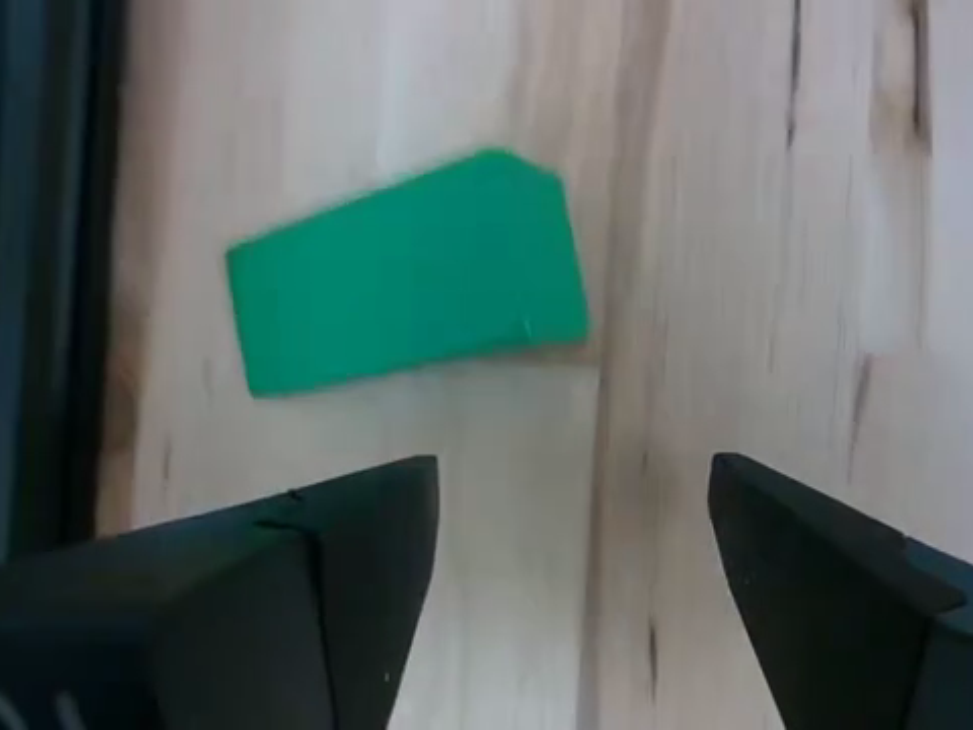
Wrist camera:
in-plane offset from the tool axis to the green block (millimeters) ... left: 28, then up: 34
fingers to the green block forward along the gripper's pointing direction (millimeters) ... 11
